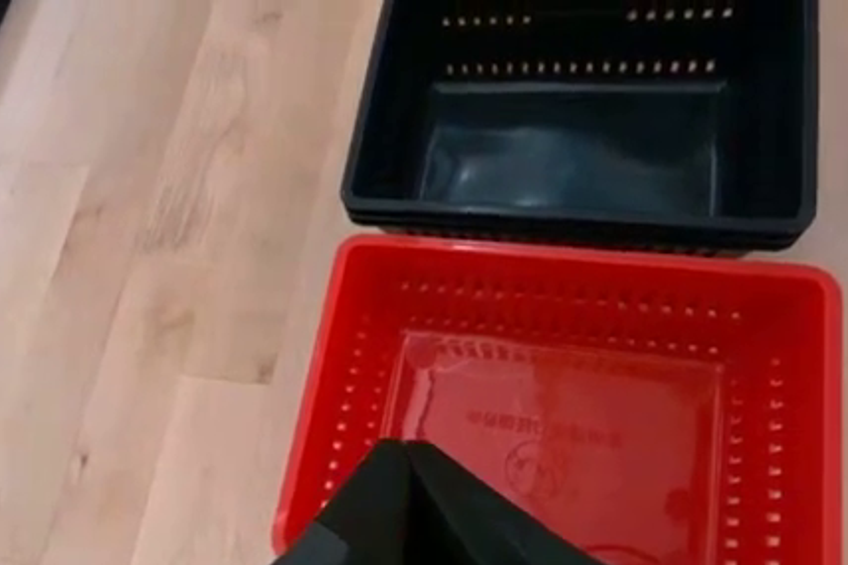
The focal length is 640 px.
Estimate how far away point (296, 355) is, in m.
0.29
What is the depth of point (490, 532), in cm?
7.2
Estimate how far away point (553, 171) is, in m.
0.29
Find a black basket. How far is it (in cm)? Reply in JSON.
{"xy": [585, 121], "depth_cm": 29.0}
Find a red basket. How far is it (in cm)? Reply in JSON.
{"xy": [621, 377], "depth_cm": 24.6}
